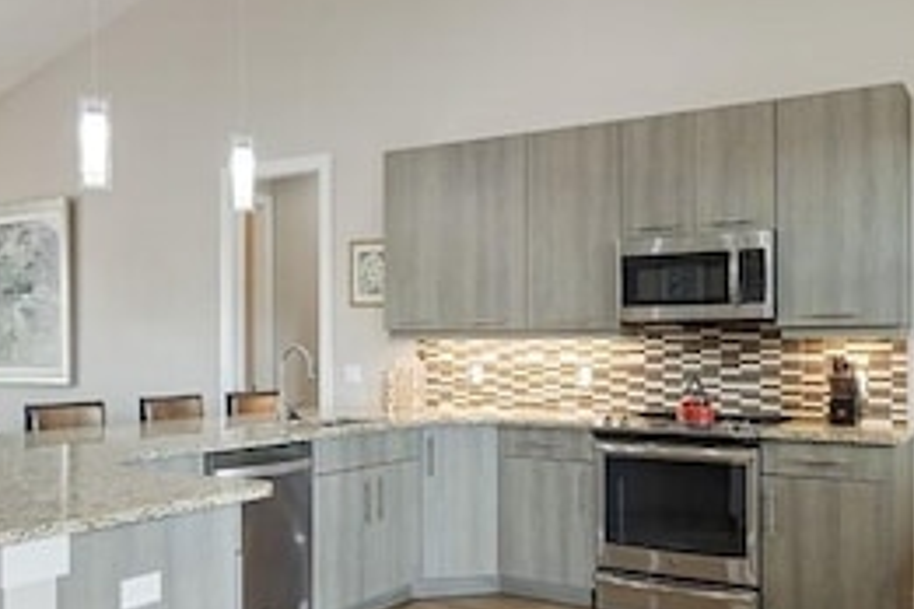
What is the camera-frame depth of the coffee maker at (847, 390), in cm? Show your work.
Edge pixels: (845, 354), (845, 426)
Actual size parallel to the image plane ≈ 32.6 cm
Size in pixels = 426 − 354 = 72 px
Focal length ≈ 990 px
Depth = focal length × actual size / size in pixels = 990 × 32.6 / 72 = 448.2 cm
